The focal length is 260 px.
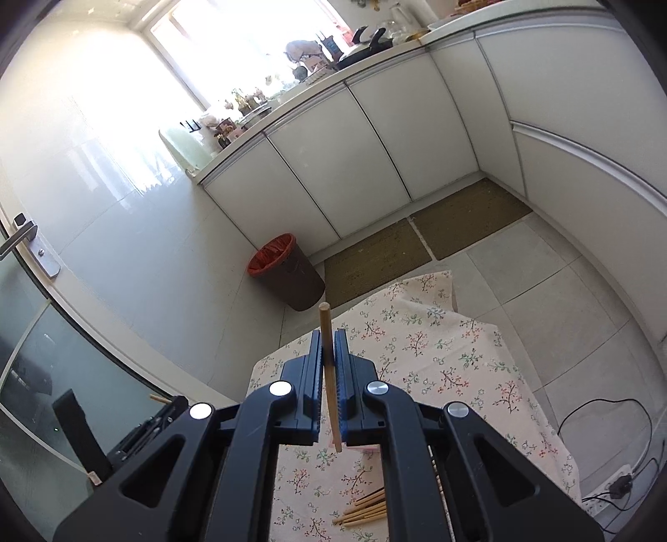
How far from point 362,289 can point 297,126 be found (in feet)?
2.46

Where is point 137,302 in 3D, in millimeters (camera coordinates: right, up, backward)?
(-554, -78, -590)

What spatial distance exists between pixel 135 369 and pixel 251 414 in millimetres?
545

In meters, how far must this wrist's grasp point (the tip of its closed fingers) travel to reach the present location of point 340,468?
0.39

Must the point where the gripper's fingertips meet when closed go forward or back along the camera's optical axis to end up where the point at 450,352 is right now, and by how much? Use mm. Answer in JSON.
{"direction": "forward", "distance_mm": 290}

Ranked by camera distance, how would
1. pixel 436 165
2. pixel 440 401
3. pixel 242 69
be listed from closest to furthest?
pixel 440 401
pixel 436 165
pixel 242 69

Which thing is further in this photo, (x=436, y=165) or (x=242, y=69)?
(x=242, y=69)

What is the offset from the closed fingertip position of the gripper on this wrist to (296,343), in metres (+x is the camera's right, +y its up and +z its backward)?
(-0.088, -0.142, -0.532)

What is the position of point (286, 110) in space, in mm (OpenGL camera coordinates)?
(-178, 679, -891)

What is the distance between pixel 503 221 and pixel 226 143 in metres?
1.55

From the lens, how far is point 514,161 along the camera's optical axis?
27.33 inches

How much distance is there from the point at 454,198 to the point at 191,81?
1.86 meters

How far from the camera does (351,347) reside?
55.5 cm

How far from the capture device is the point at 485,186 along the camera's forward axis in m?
1.07

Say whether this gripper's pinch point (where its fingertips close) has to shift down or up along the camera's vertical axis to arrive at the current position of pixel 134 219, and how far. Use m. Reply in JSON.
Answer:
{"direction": "up", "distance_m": 0.229}

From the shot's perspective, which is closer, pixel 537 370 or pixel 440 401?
pixel 440 401

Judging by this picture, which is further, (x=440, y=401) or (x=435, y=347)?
(x=435, y=347)

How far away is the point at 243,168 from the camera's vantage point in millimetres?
1047

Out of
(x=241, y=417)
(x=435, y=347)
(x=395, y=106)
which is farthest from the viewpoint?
(x=395, y=106)

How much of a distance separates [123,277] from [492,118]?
1321 millimetres

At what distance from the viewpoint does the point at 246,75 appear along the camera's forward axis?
124.5 cm

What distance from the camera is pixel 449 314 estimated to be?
0.48 m

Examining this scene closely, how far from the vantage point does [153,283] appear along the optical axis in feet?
2.20

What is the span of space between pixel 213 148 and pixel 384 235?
3.651 feet

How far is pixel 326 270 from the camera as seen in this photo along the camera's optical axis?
1.35 metres

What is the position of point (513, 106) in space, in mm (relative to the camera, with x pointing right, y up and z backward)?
(558, 513, -498)

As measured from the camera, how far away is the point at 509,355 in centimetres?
37.1
